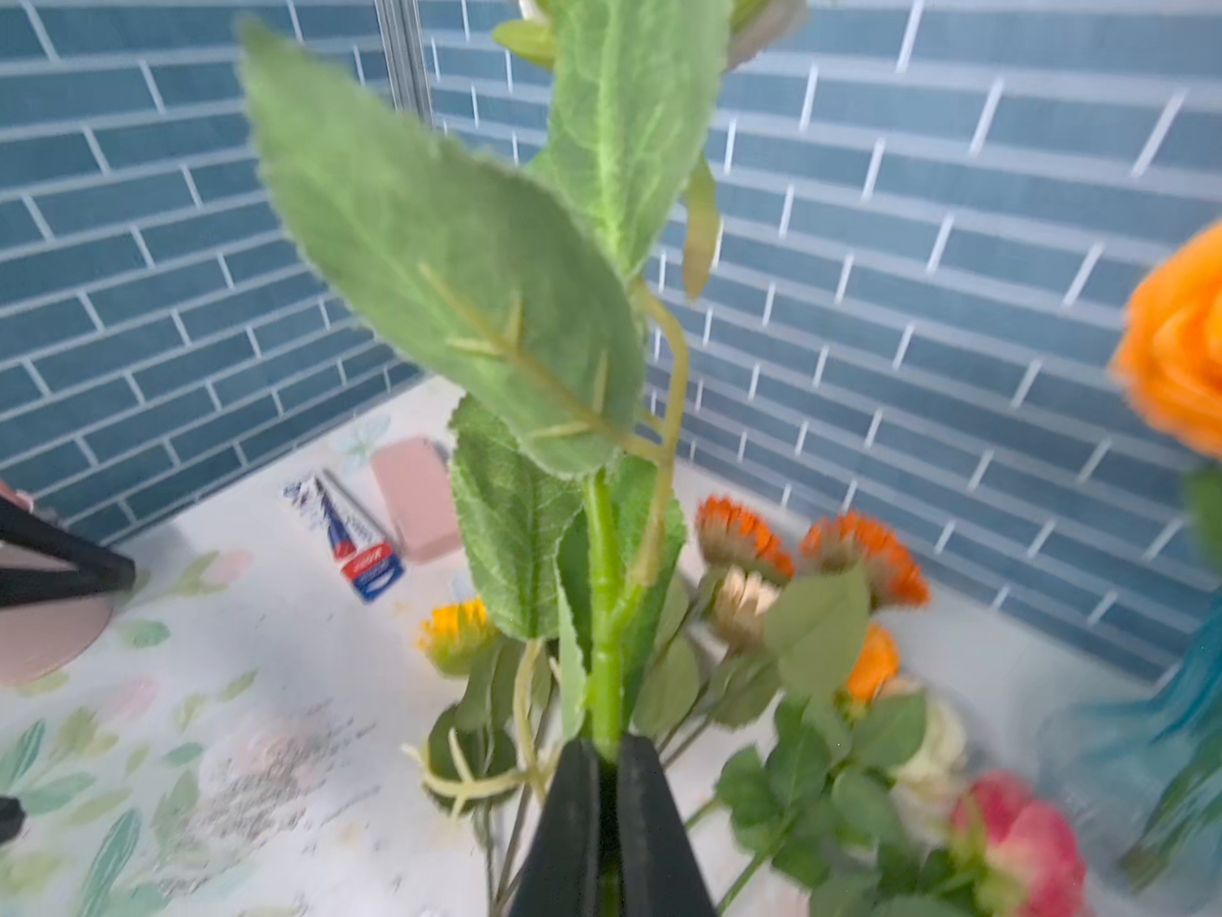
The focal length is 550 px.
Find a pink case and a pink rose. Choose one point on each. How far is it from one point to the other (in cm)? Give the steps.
Pink case: pixel (410, 468), depth ≈ 60.1 cm
Pink rose: pixel (1033, 884), depth ≈ 31.9 cm
Difference across the image ≈ 50.7 cm
Depth difference = 60.1 - 31.9 = 28.2 cm
Distance = sqrt(difference across the image^2 + depth difference^2) = sqrt(50.7^2 + 28.2^2) = 58.0 cm
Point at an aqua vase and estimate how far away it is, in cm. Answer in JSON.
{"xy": [1173, 777], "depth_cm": 30.2}
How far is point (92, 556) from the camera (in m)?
0.24
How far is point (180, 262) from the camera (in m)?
0.56
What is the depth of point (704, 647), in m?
0.48
